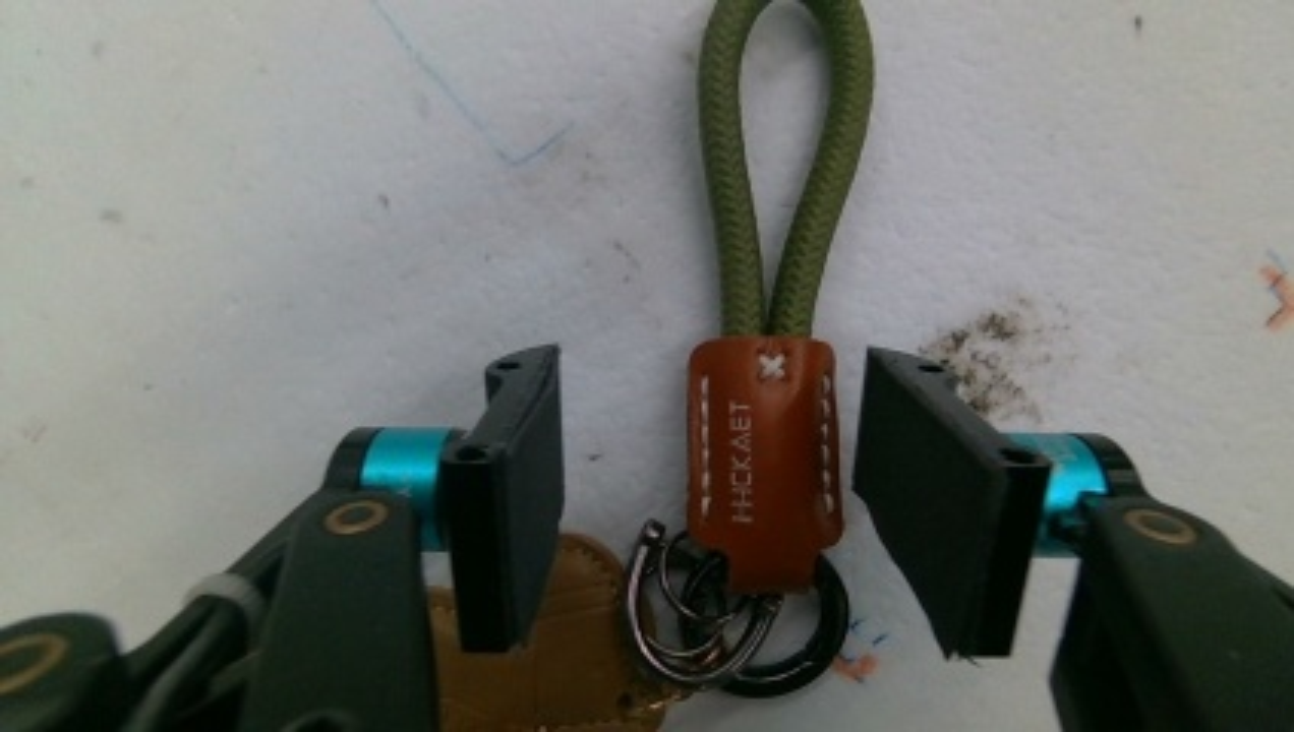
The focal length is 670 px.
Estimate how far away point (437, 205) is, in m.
0.117
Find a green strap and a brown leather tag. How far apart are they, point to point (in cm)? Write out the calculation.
Green strap: at (816, 239), depth ≈ 10.8 cm
Brown leather tag: at (767, 520), depth ≈ 10.0 cm
Gap in the image plane ≈ 4.5 cm
Depth gap = 10.8 - 10.0 = 0.8 cm
Total distance = sqrt(gap in the image plane^2 + depth gap^2) = sqrt(4.5^2 + 0.8^2) = 4.6 cm
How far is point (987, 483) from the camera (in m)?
0.065
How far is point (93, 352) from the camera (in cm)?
11.6
